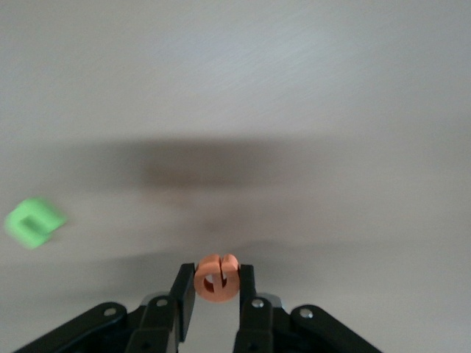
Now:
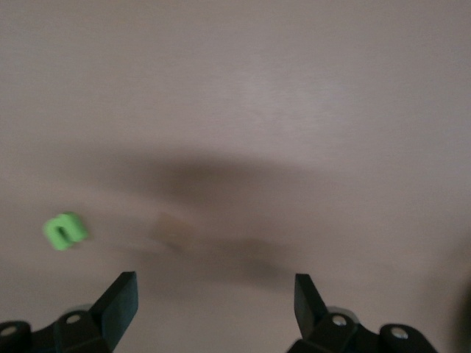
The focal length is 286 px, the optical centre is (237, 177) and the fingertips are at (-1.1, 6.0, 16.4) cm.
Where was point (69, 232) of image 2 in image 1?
[41, 219]
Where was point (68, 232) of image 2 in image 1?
[40, 221]
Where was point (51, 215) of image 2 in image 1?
[12, 206]
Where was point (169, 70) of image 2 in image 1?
out of view
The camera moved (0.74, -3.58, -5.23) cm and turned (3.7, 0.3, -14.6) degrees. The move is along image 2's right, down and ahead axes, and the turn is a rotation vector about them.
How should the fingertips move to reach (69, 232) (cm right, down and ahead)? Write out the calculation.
Match in image 1: (41, 219)
Lens distortion: small
Corrected for the turn = (41, 219) rotated by (-3.7, -0.3, 14.6) degrees = (31, 186)
Disparity in y = 186 − 232 = -46 px
Pixels from centre = 186 − 177 = 9 px
Depth = (focal length × move down − pixels from centre × move ahead) / disparity = (286 × (-3.58) − 9 × (-5.23)) / (-46) = (-1023.88 − (-47.07)) / (-46) = -976.81 / (-46) = 21.2 cm
Right of the camera = (x − centre x) × depth / focal length = (69 − 237) × 21.2 / 286 = -12.5 cm
Down from the camera = (y − centre y) × depth / focal length = (232 − 177) × 21.2 / 286 = 4.1 cm
Offset = (right, down, depth) − fingertips = (-12.5, 4.1, 21.2) − (-1.1, 6.0, 16.4) = (-11.4, -1.9, 4.8) cm
Is that point where the fingertips would close? no
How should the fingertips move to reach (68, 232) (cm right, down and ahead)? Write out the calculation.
Match in image 1: (40, 221)
Lens distortion: small
Corrected for the turn = (40, 221) rotated by (-3.7, -0.3, 14.6) degrees = (29, 188)
Disparity in y = 188 − 232 = -44 px
Pixels from centre = 188 − 177 = 11 px
Depth = (focal length × move down − pixels from centre × move ahead) / disparity = (286 × (-3.58) − 11 × (-5.23)) / (-44) = (-1023.88 − (-57.53)) / (-44) = -966.35 / (-44) = 22.0 cm
Right of the camera ≈ -13.2 cm
Down from the camera ≈ 4.3 cm
Offset = (right, down, depth) − fingertips = (-13.2, 4.3, 22.0) − (-1.1, 6.0, 16.4) = (-12.1, -1.7, 5.6) cm
Is that point where the fingertips would close? no
